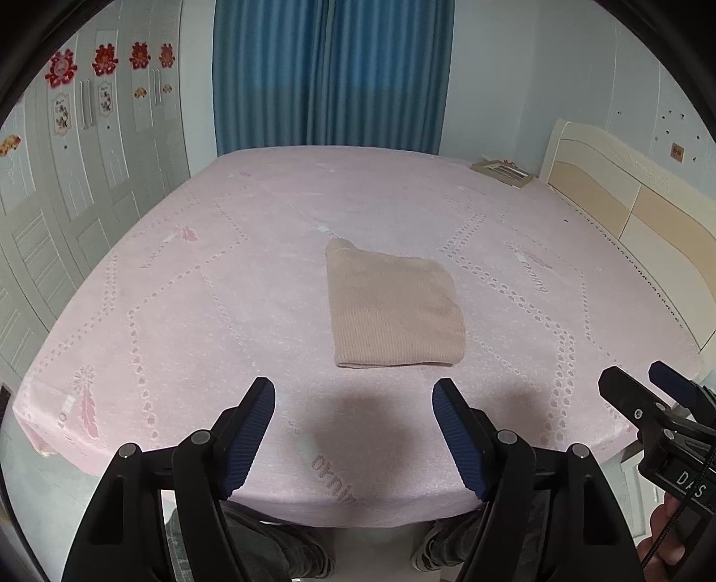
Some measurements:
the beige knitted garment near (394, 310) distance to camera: 420 millimetres
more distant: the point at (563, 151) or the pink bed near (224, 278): the point at (563, 151)
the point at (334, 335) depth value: 406 millimetres
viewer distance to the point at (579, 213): 1159 millimetres
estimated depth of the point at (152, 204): 1598 millimetres
